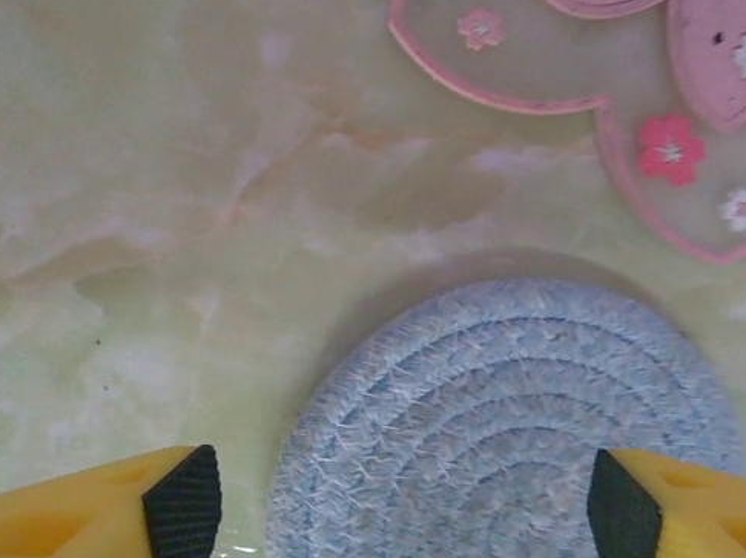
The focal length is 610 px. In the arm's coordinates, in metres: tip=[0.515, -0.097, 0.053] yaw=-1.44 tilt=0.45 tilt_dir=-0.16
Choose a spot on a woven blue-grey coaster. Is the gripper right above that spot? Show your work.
Woven blue-grey coaster: pixel (429, 497)
Going straight down, the gripper lands at: (385, 387)
Offset right in the image ≈ 0.010 m
Offset up in the image ≈ -0.025 m
Image right, in the arm's axes = (cos(yaw), sin(yaw)) = (cos(-1.44), sin(-1.44)) = (0.130, -0.991)
Image up, in the arm's axes = (-sin(yaw), cos(yaw)) = (0.991, 0.130)
Move = offset right × image right + offset up × image up = 0.010 × (0.130, -0.991) + (-0.025) × (0.991, 0.130) = (-0.023, -0.013) m
New position = tip + move = (0.515, -0.097) + (-0.023, -0.013) = (0.492, -0.110) m
Distance to move = √((-0.023)² + (-0.013)²) = 0.026 m
Lined up (within 0.02 m)? 0.026 ≥ 0.02, so no
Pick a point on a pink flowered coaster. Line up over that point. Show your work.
Pink flowered coaster: pixel (705, 20)
Going straight down, the gripper lands at: (385, 387)
Offset right in the image ≈ 0.067 m
Offset up in the image ≈ 0.076 m
Image right, in the arm's axes = (cos(yaw), sin(yaw)) = (cos(-1.44), sin(-1.44)) = (0.130, -0.991)
Image up, in the arm's axes = (-sin(yaw), cos(yaw)) = (0.991, 0.130)
Move = offset right × image right + offset up × image up = 0.067 × (0.130, -0.991) + 0.076 × (0.991, 0.130) = (0.084, -0.057) m
New position = tip + move = (0.515, -0.097) + (0.084, -0.057) = (0.599, -0.154) m
Distance to move = √(0.084² + (-0.057)²) = 0.102 m
Lined up already (within 0.02 m)? 0.102 ≥ 0.02, so no
